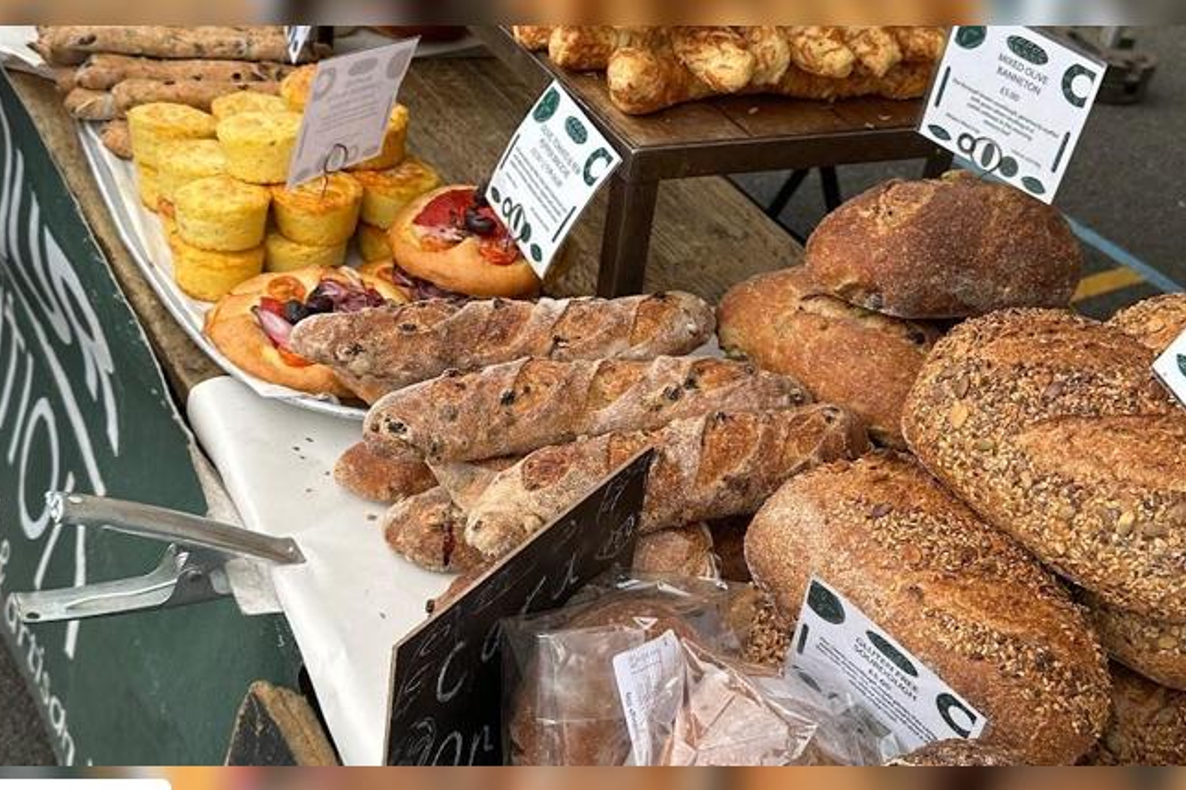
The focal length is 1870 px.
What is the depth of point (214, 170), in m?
1.50
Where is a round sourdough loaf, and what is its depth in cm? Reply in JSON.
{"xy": [1089, 464], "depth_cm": 98.9}
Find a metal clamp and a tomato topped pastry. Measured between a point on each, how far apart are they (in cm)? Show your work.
Metal clamp: pixel (172, 573), depth ≈ 116.2 cm
Tomato topped pastry: pixel (284, 308), depth ≈ 136.9 cm
Difference across the image ≈ 18.2 cm
Depth difference = 136.9 - 116.2 = 20.7 cm
Straight-line distance = √(difference across the image² + depth difference²) = √(18.2² + 20.7²) = 27.6 cm
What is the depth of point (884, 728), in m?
1.00
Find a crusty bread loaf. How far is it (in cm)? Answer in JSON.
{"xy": [562, 404], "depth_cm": 117.8}
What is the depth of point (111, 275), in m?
1.46
